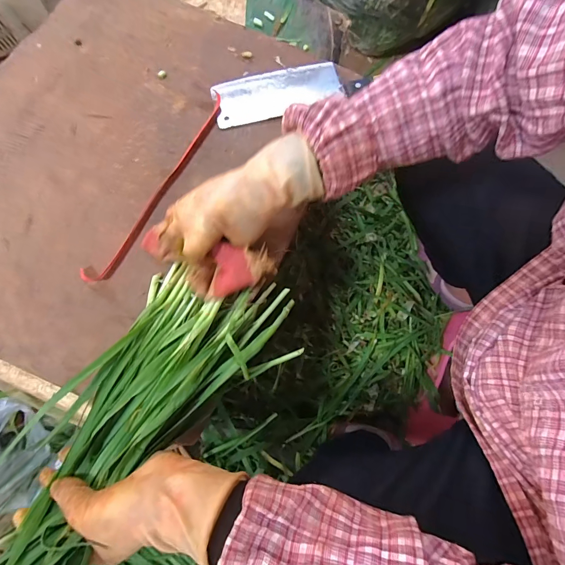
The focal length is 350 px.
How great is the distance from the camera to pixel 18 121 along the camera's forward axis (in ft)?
1.439

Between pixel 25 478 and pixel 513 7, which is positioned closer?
pixel 513 7

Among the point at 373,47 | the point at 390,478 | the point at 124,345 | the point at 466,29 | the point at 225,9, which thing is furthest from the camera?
the point at 373,47

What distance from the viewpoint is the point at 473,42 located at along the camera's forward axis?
0.887 ft

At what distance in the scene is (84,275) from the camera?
399mm

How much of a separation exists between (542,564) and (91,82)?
2.321 feet

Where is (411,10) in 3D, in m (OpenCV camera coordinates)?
(0.298, -0.627, 0.797)

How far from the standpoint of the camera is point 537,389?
253 millimetres

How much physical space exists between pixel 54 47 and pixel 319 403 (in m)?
0.681

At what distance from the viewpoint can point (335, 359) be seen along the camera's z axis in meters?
0.646

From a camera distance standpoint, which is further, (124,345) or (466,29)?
(124,345)

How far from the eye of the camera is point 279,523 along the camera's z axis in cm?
25.4

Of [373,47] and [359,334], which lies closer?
[359,334]

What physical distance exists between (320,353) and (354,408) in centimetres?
14.7

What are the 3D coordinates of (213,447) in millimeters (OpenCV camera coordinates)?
(-117, 279, 584)

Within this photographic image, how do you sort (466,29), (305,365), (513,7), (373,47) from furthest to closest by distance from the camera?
(373,47), (305,365), (466,29), (513,7)

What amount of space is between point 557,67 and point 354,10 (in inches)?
32.17

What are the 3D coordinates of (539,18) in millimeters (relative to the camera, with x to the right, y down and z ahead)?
(175, -180, 236)

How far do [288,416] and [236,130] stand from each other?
1.605 feet

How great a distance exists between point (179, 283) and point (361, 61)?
35.34 inches

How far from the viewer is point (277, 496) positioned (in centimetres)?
26.0

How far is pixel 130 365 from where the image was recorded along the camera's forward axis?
13.14 inches

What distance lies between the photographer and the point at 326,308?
627 millimetres
